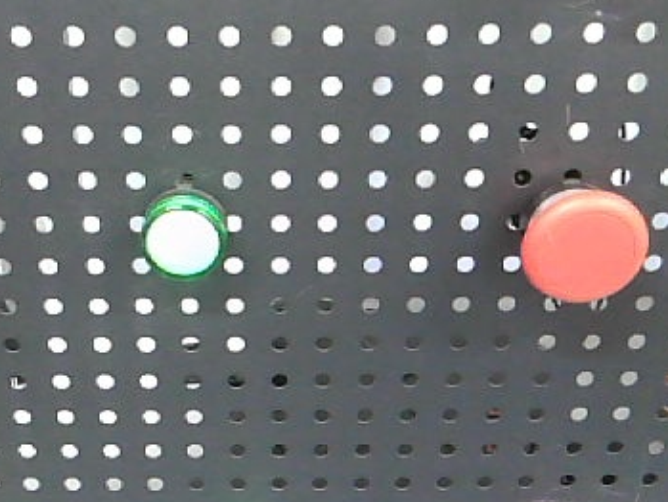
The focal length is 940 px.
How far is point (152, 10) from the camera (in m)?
0.28
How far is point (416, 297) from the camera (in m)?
0.33
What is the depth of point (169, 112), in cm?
29.7
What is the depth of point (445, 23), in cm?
28.5
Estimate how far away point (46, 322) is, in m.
0.33
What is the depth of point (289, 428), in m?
0.35
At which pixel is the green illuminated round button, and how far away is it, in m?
(184, 232), 0.302 m
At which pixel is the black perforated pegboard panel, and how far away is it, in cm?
(113, 259), 32.0 cm
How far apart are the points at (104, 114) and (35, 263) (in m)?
0.06
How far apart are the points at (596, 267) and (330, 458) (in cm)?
12.4
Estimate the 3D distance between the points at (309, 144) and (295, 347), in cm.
7.6
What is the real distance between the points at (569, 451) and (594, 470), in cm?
1.5
